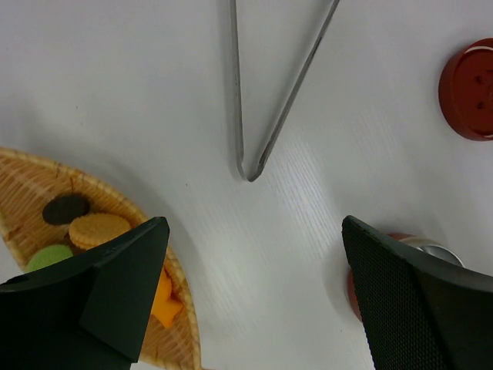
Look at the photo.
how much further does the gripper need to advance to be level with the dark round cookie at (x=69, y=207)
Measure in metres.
Along the gripper's pointing direction, the dark round cookie at (x=69, y=207) lies ahead of the fingertips by 0.068 metres.
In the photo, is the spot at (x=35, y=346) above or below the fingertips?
The spot at (x=35, y=346) appears below the fingertips in the photo.
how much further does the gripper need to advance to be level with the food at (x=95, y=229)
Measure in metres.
Along the gripper's pointing direction, the food at (x=95, y=229) lies ahead of the fingertips by 0.048 metres.
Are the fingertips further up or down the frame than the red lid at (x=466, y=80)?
The fingertips are further down in the frame.
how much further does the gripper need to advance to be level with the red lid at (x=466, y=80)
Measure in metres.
Along the gripper's pointing direction, the red lid at (x=466, y=80) lies ahead of the fingertips by 0.236 metres.
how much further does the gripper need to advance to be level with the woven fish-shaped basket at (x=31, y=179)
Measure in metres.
Along the gripper's pointing direction, the woven fish-shaped basket at (x=31, y=179) lies ahead of the fingertips by 0.078 metres.
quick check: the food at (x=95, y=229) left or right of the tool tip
Relative to my fingers, the food at (x=95, y=229) is on my left.
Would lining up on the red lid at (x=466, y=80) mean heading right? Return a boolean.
true
